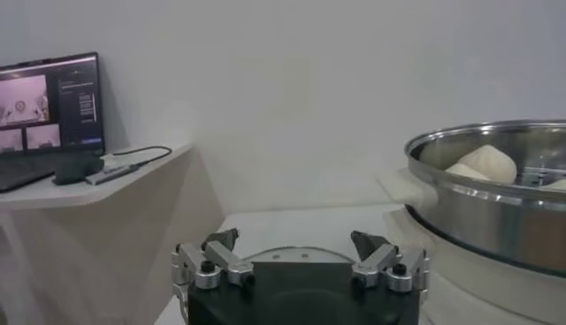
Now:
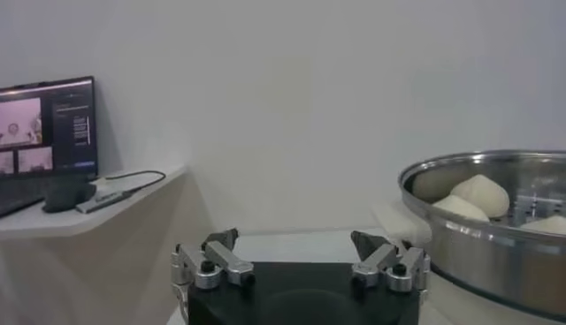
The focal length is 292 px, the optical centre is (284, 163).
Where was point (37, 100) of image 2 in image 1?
[42, 77]
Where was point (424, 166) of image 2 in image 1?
[431, 137]
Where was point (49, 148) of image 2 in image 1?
[56, 125]
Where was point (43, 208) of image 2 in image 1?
[53, 181]
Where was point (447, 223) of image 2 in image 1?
[454, 187]
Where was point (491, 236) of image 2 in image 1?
[498, 197]
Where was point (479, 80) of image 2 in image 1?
[490, 53]
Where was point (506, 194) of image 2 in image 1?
[513, 164]
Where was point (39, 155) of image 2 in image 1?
[46, 132]
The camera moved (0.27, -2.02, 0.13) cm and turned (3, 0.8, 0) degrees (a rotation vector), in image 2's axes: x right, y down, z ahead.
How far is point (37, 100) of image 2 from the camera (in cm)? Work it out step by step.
Same point in image 1: (42, 77)
Lens distortion: small
Corrected for the turn = (42, 77) rotated by (-3, -0.8, 0) degrees = (39, 92)
Disparity in y = 92 − 100 = -8 px, too small to triangulate
Depth ≈ 74.2 cm
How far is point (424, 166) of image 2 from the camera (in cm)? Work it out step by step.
Same point in image 1: (431, 137)
Lens distortion: small
Corrected for the turn = (431, 137) rotated by (-3, -0.8, 0) degrees = (425, 152)
Disparity in y = 152 − 166 = -14 px
Pixels from centre = 152 − 163 = -11 px
Depth = (focal length × move down − pixels from centre × move ahead) ÷ disparity = (292 × (-2.02) − (-11) × 0.13) ÷ (-14) = (-589.84 − (-1.43)) ÷ (-14) = -588.41 ÷ (-14) = 42.0 cm
